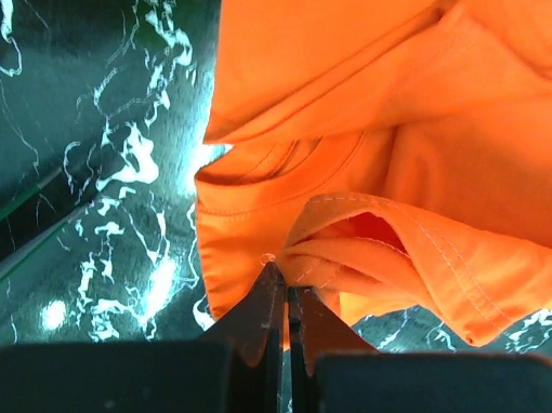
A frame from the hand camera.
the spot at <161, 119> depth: 10.2 in
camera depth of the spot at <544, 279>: 7.7 in
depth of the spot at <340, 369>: 1.3 in
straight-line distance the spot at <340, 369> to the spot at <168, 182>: 10.2 in
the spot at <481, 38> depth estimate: 7.7 in
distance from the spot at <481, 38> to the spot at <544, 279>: 4.7 in
